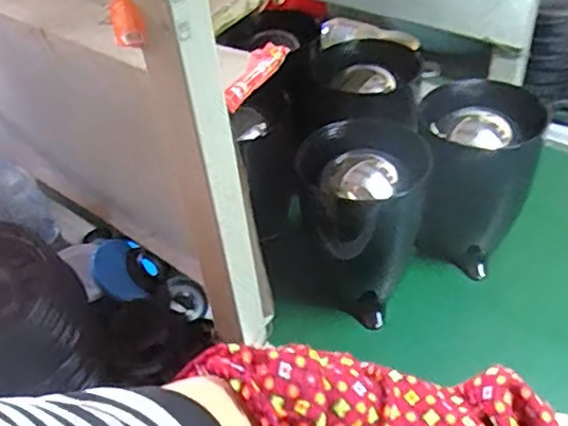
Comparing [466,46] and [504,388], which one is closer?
[504,388]

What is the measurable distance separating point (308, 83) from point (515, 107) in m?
0.233

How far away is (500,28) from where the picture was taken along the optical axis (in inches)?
32.87

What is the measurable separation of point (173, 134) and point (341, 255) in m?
0.249

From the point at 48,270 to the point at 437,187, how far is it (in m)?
0.404

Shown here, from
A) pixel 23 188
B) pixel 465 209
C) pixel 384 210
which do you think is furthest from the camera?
pixel 23 188

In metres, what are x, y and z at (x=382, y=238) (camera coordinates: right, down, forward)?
(0.102, 0.027, 0.629)

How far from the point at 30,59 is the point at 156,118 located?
21.4cm

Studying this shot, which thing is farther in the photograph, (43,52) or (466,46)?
(466,46)

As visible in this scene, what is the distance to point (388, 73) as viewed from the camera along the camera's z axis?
74.1cm

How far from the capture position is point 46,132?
2.473 feet

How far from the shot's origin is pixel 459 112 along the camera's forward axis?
0.652m

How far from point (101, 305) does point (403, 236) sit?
0.339m

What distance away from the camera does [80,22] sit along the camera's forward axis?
1.715 ft

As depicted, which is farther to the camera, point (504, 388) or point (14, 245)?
point (14, 245)

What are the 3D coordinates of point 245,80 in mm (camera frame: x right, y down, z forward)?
(-27, -93, 422)

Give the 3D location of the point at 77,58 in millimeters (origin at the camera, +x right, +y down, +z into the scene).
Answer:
(-183, -137, 537)

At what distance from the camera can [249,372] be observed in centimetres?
32.3

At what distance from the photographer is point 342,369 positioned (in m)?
0.341

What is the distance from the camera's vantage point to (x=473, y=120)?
650 mm

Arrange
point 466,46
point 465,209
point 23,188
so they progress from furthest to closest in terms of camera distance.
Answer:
point 466,46 → point 23,188 → point 465,209

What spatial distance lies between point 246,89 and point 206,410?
0.730ft

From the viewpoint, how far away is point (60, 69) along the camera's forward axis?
58.6cm
